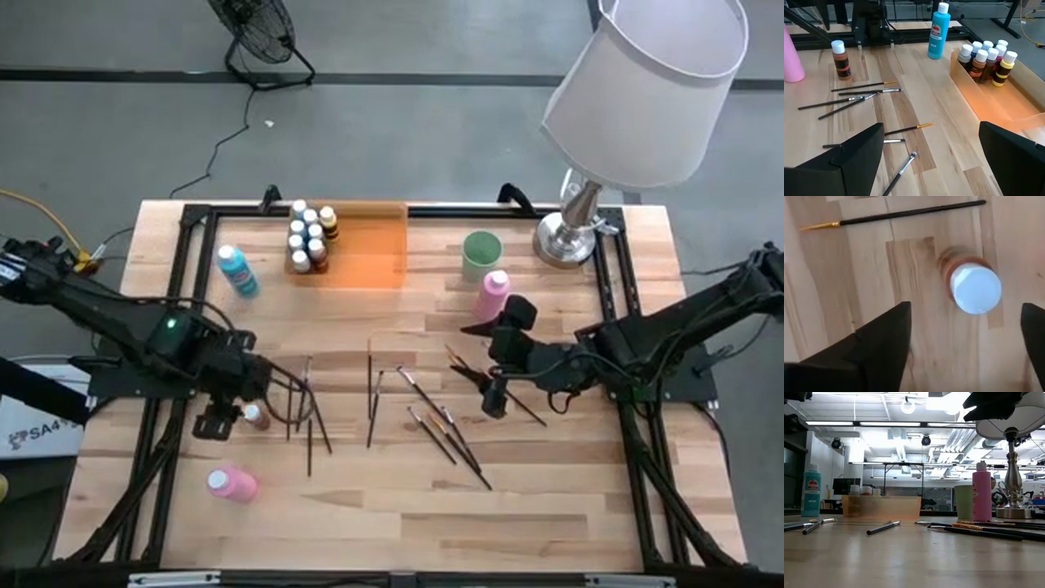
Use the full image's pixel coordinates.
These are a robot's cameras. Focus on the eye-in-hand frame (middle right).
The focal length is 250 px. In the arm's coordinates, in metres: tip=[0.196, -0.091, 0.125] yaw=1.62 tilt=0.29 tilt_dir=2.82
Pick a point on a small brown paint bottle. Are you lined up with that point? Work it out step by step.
Small brown paint bottle: at (970, 281)
Spot straight below the gripper: (958, 307)
Offset right in the image: about 0.007 m
Offset up in the image: about 0.014 m
Image right, in the arm's axes = (cos(yaw), sin(yaw)) = (cos(1.62), sin(1.62)) = (-0.049, 0.999)
Image up, in the arm's axes = (-sin(yaw), cos(yaw)) = (-0.999, -0.049)
Move = offset right * image right + offset up * image up = 0.007 * (-0.049, 0.999) + 0.014 * (-0.999, -0.049) = (-0.014, 0.006) m
New position = tip + move = (0.196, -0.091) + (-0.014, 0.006) = (0.182, -0.085) m
Length of the move = sqrt((-0.014)^2 + 0.006^2) = 0.015 m
Lined up (within 0.02 m)? 0.015 < 0.02, so yes
